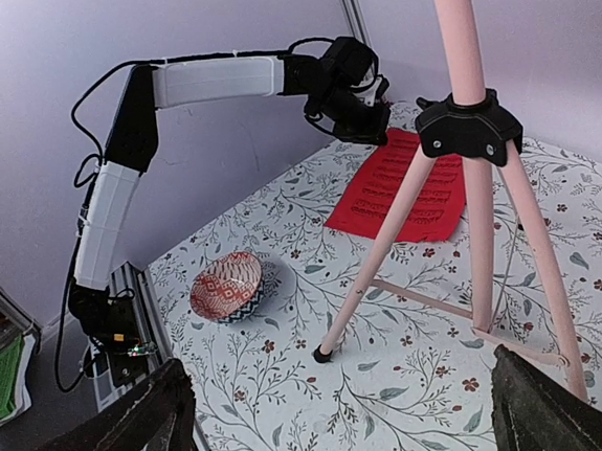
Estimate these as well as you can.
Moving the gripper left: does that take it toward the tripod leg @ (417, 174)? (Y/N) N.
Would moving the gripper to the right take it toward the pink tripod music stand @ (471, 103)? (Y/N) Y.
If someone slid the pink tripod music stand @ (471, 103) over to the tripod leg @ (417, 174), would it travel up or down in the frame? down
